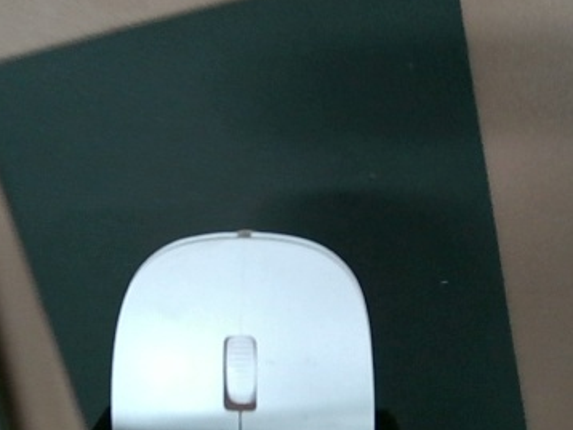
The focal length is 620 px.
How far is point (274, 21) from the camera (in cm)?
19.5
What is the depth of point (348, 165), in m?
0.20
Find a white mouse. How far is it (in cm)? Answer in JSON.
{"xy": [244, 374], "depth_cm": 12.9}
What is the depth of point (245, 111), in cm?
20.2
